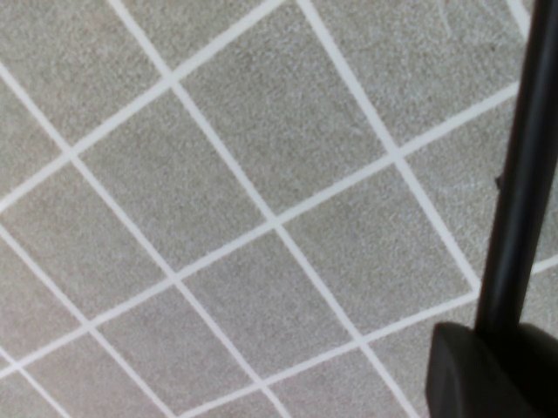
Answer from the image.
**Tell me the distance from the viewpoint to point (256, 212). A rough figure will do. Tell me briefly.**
Looking through the camera, point (256, 212) is about 14 cm away.

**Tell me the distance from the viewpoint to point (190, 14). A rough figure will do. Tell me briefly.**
Looking through the camera, point (190, 14) is about 13 cm away.

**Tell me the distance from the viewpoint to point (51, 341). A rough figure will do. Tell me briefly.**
Looking through the camera, point (51, 341) is about 17 cm away.

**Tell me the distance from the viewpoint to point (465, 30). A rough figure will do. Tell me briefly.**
Looking through the camera, point (465, 30) is about 12 cm away.

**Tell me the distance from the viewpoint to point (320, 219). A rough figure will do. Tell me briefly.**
Looking through the camera, point (320, 219) is about 14 cm away.

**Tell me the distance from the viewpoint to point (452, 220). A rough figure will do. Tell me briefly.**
Looking through the camera, point (452, 220) is about 14 cm away.

